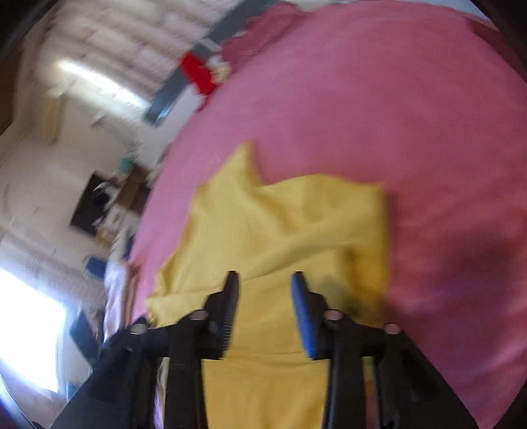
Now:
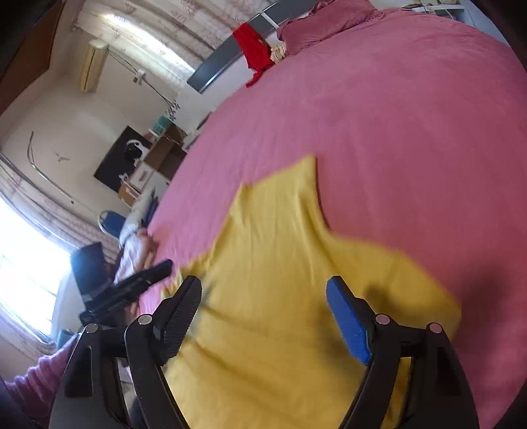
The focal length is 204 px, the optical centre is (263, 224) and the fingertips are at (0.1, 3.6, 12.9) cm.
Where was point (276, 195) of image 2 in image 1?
[224, 183]
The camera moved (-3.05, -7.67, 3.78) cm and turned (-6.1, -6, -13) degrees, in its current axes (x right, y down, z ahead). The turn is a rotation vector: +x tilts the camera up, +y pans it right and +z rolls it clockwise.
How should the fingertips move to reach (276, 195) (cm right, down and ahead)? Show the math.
Same point in image 1: (224, 183)
Lens distortion: small
With the camera's turn undone = (224, 183) rotated by (6.1, 6, 13) degrees = (258, 155)
Disparity in y = 155 - 195 = -40 px
Pixels from centre = 155 - 224 = -69 px
Depth = (focal length * move down - pixels from centre * move ahead) / disparity = (204 * (-7.67) - (-69) * 3.78) / (-40) = (-1564.68 - (-260.82)) / (-40) = -1303.86 / (-40) = 32.6 cm
Right of the camera = (x - centre x) * depth / focal length = (276 - 263) * 32.6 / 204 = 2.1 cm
Down from the camera = (y - centre y) * depth / focal length = (195 - 224) * 32.6 / 204 = -4.6 cm
Offset = (right, down, depth) - fingertips = (2.1, -4.6, 32.6) - (0.1, 3.6, 12.9) = (2.0, -8.2, 19.7) cm
Between the fingers? no
